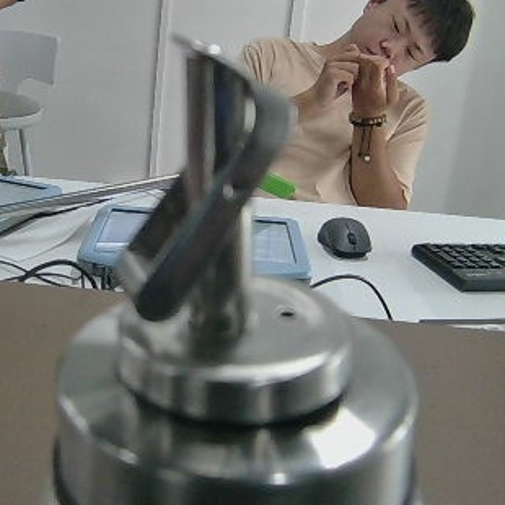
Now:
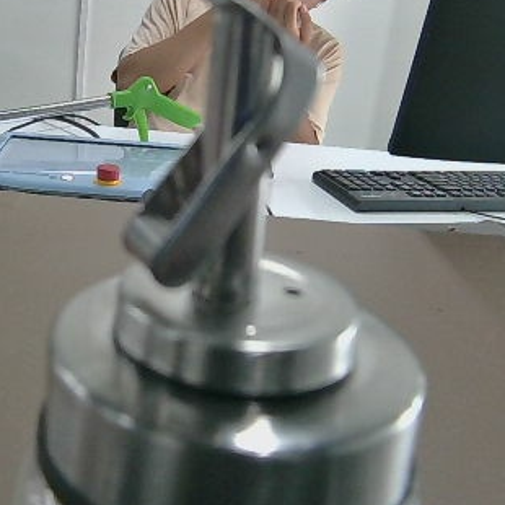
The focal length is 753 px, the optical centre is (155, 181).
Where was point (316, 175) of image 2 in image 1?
[416, 248]
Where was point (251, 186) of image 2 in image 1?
moved
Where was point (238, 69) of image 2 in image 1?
moved
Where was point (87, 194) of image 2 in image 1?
hidden
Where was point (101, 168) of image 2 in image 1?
hidden
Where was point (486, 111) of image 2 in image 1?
out of view
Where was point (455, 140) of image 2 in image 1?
out of view
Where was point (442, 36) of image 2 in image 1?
out of view
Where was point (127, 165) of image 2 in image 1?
hidden
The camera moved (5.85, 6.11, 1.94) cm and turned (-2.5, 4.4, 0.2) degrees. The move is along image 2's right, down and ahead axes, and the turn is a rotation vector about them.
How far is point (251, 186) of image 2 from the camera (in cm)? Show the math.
In image 1: it moved, so can't triangulate
Estimated depth: about 9.2 cm
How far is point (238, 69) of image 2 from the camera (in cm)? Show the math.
In image 1: it moved, so can't triangulate
Estimated depth: about 9.1 cm
